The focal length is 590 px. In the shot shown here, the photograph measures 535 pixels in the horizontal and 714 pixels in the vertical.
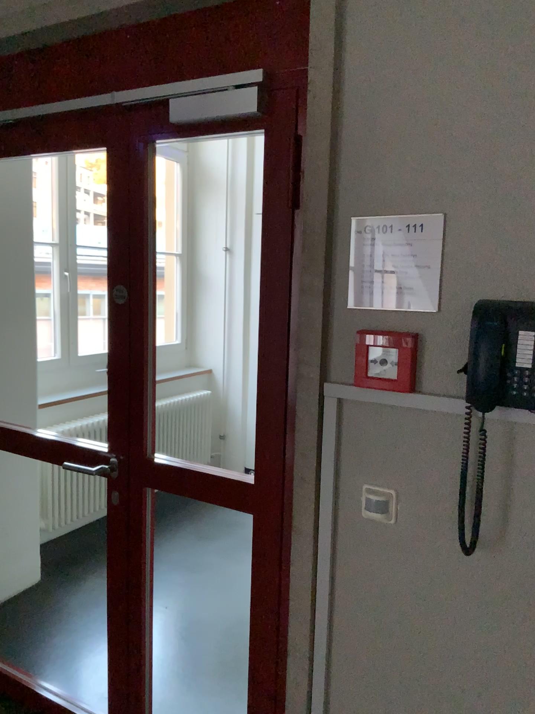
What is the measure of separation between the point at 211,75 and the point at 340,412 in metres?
0.95

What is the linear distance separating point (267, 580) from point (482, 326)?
954 mm

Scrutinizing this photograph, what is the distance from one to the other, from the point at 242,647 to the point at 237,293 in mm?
2755

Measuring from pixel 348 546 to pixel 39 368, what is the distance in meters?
2.68

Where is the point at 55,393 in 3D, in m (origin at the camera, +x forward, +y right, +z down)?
(3.70, -1.31, 0.27)

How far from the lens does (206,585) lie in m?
3.19

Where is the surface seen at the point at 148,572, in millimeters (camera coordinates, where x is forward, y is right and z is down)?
(1919, -383, 718)

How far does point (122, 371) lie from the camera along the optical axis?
1.88 m

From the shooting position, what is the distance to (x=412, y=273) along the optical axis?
1.33 metres

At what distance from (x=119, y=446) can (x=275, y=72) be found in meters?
1.19

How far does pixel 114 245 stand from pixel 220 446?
129 inches

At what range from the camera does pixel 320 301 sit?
142cm

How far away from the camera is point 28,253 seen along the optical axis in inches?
115

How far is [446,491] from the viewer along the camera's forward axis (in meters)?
1.34

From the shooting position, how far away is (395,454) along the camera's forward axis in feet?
4.59

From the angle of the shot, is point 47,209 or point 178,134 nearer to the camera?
point 178,134

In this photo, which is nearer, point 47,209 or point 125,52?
point 125,52

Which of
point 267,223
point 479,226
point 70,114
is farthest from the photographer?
point 70,114

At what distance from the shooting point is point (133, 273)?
1.80m

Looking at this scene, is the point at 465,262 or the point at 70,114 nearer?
the point at 465,262

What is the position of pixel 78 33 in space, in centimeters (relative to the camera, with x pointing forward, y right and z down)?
(180, -57, -95)

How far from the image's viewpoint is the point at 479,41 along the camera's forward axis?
3.99 ft

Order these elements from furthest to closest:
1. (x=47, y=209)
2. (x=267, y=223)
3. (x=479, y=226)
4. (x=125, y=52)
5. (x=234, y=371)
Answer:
1. (x=234, y=371)
2. (x=47, y=209)
3. (x=125, y=52)
4. (x=267, y=223)
5. (x=479, y=226)
